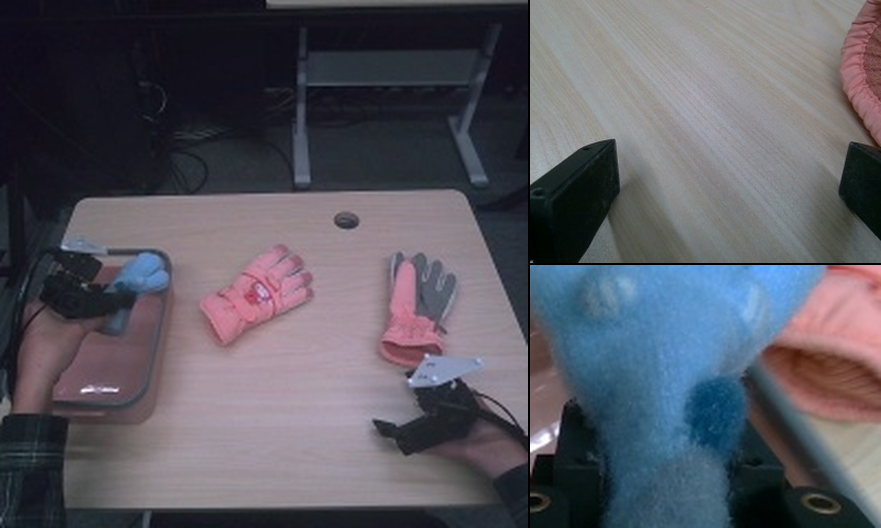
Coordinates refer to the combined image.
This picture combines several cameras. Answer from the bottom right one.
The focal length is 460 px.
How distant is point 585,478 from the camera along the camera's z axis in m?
0.076

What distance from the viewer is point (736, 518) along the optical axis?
0.267 ft

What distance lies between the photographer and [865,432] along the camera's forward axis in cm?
25.0

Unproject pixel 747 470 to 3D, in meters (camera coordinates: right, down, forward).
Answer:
(0.007, 0.013, 0.083)

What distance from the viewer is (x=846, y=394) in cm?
23.1

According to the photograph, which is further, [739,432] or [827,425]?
[827,425]

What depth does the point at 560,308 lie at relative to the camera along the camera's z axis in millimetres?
86

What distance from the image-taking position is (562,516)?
2.60 inches

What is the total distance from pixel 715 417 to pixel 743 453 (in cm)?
1.0

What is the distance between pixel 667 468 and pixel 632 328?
0.086 ft

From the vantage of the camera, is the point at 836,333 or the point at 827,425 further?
the point at 827,425

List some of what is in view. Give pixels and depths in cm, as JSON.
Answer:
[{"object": "blue glove", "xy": [678, 308], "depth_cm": 8.6}, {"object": "pink glove", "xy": [875, 284], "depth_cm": 22.5}]

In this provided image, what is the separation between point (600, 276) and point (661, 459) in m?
0.036

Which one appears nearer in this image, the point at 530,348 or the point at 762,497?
the point at 762,497

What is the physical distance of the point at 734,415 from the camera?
0.086m

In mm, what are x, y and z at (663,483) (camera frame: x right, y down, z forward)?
(-7, 15, 77)

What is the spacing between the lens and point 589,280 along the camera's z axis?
8.4 cm
